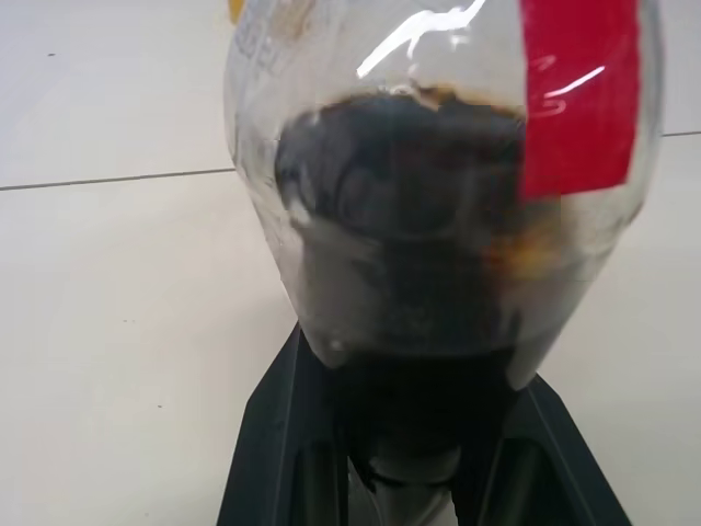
If I'm looking through this camera, how far away is the surface at (298, 421), in metres? About 0.063 m
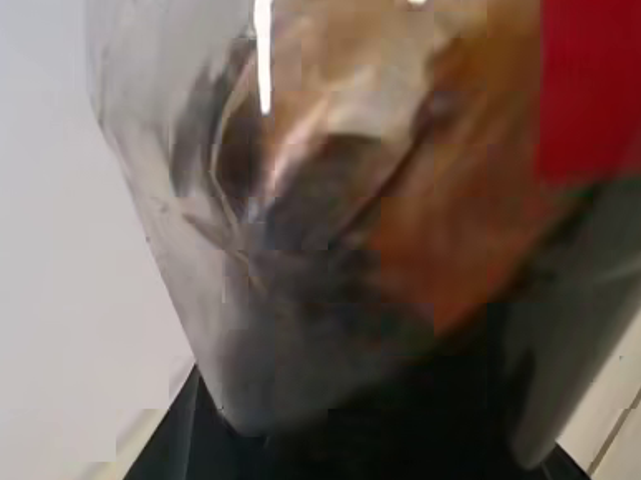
If I'm looking through this camera, how far away is the surface at (178, 414), in metres? About 0.071 m
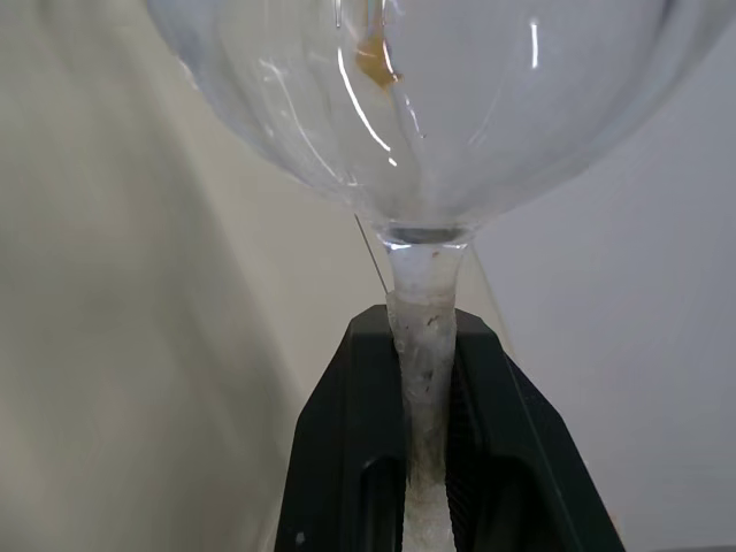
If I'm looking through this camera, how far away is the surface at (437, 202), in metres? About 0.071 m
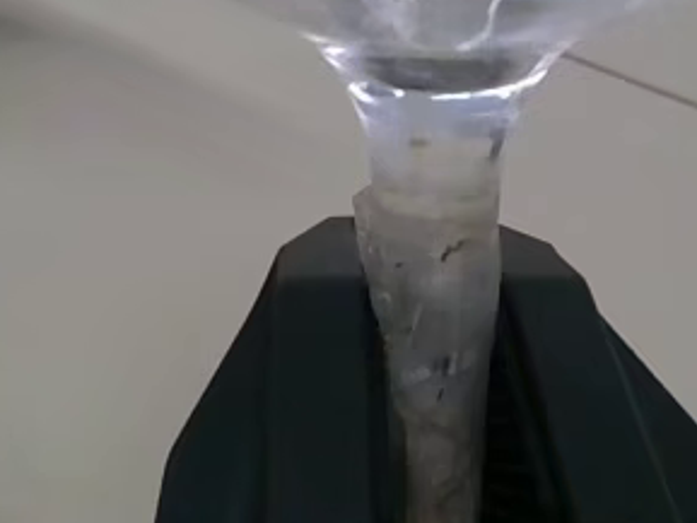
If I'm looking through this camera, how far away is the surface at (681, 415), in metres? About 0.070 m
